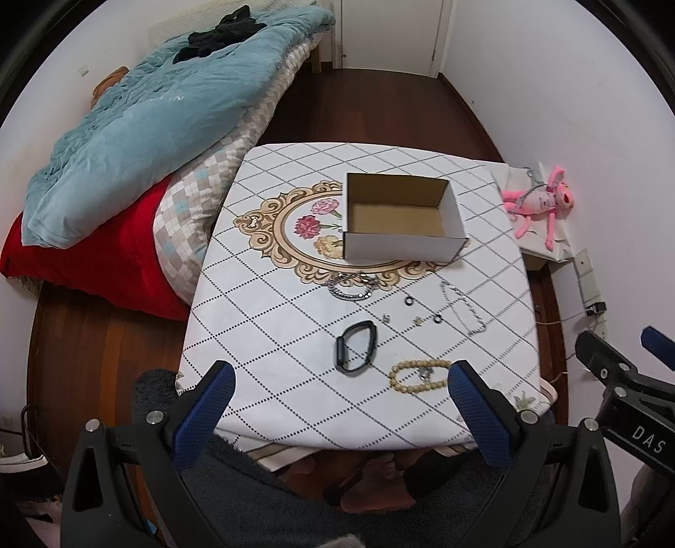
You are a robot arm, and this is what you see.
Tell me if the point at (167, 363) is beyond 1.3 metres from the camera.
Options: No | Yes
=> No
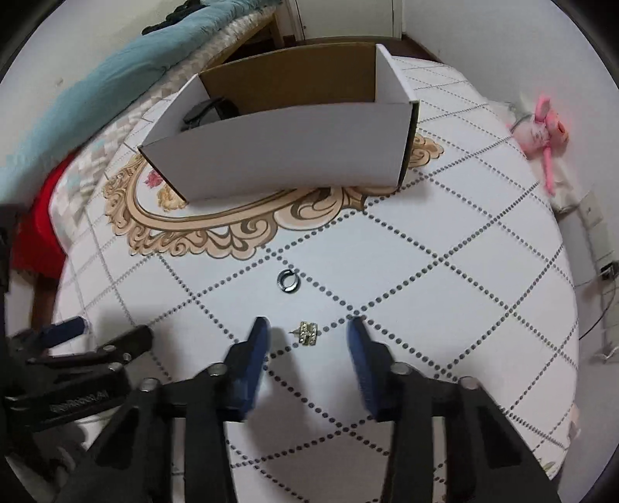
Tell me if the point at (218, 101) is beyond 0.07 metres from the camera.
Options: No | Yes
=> Yes
